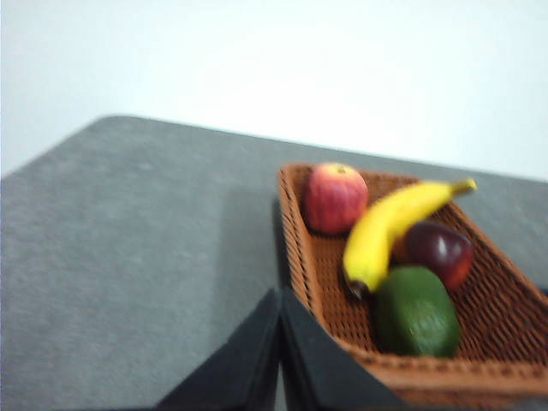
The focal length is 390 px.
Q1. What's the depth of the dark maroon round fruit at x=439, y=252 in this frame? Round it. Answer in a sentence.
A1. Seen from the camera, the dark maroon round fruit at x=439, y=252 lies at a depth of 33 cm.

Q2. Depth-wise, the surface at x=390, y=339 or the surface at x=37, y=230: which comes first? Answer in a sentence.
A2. Of the surface at x=390, y=339 and the surface at x=37, y=230, nearest the camera position is the surface at x=390, y=339.

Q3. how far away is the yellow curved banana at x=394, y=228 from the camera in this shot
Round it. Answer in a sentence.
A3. The distance from the camera to the yellow curved banana at x=394, y=228 is 39 cm.

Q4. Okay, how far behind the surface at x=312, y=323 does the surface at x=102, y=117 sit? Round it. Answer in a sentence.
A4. Along the depth axis, the surface at x=102, y=117 lies beyond the surface at x=312, y=323 by 61 cm.

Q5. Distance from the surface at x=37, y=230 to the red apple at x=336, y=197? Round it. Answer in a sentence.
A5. A straight line from the red apple at x=336, y=197 to the surface at x=37, y=230 would be 29 cm long.

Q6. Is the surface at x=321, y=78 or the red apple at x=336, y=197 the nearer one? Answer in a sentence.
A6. In the depth comparison of the surface at x=321, y=78 and the red apple at x=336, y=197, the closer one is the red apple at x=336, y=197.

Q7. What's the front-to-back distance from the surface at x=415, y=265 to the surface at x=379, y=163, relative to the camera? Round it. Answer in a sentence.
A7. Subtracting the depth of the surface at x=415, y=265 from that of the surface at x=379, y=163 gives 38 cm.

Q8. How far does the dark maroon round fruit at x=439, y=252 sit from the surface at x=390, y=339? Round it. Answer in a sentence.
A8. The vector from the surface at x=390, y=339 to the dark maroon round fruit at x=439, y=252 has a length of 10 cm.

